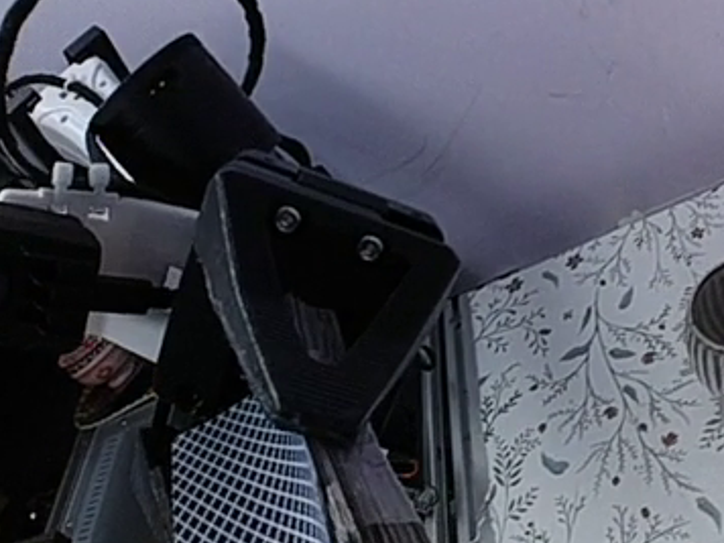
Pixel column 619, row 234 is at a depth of 25.1in.
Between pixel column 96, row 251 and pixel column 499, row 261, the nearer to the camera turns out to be pixel column 96, row 251.
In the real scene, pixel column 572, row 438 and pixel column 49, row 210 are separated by 16.8in, point to point.
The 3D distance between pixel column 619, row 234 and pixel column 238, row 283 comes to 22.5in.
